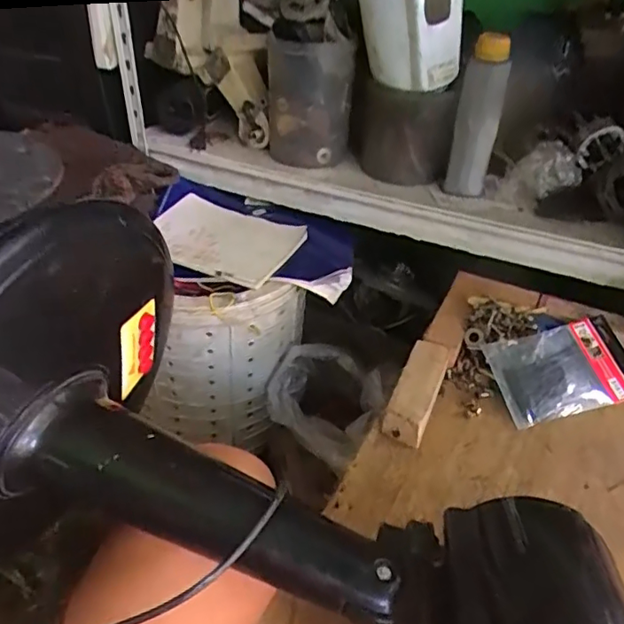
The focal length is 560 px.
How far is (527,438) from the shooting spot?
562 mm

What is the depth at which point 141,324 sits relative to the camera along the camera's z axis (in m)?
0.489

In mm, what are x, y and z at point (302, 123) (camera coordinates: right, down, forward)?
(-13, -265, 780)

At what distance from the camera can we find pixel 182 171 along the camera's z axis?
2.787ft

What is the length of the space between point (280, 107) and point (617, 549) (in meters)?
0.688

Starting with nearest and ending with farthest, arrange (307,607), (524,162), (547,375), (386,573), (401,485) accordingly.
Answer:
(386,573) < (307,607) < (401,485) < (547,375) < (524,162)

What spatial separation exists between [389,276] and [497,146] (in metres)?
0.254

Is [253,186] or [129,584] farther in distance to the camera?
[253,186]

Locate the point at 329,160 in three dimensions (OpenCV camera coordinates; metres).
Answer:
(0.027, -0.234, 0.860)

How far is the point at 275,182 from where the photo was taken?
0.847m

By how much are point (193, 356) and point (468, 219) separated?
0.404 m

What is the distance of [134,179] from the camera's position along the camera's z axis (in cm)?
81.0

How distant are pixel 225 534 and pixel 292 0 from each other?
86.1 centimetres

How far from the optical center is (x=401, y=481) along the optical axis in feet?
1.709

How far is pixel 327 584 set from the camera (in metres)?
0.360

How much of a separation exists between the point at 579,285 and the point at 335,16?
510mm

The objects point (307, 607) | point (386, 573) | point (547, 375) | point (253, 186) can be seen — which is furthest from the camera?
point (253, 186)

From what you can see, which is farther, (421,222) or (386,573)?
(421,222)

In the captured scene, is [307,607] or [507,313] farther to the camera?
[507,313]

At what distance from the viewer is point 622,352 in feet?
2.083

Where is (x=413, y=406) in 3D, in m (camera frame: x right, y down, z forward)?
(0.100, 0.093, 0.546)

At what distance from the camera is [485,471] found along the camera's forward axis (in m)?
0.534

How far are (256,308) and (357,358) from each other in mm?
232
